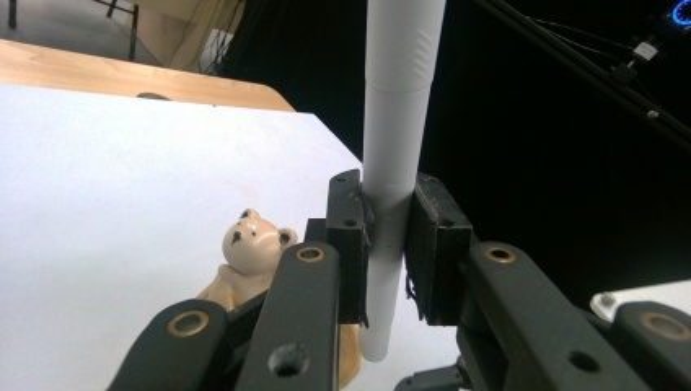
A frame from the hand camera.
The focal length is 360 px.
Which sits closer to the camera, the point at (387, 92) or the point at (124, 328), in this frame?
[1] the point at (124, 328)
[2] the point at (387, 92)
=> 2
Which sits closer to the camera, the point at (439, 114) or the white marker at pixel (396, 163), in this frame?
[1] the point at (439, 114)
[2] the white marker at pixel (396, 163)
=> 2
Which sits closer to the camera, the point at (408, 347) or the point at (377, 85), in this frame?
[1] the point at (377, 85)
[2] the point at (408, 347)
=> 1
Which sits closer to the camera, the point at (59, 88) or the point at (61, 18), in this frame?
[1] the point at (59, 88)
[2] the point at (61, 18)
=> 1
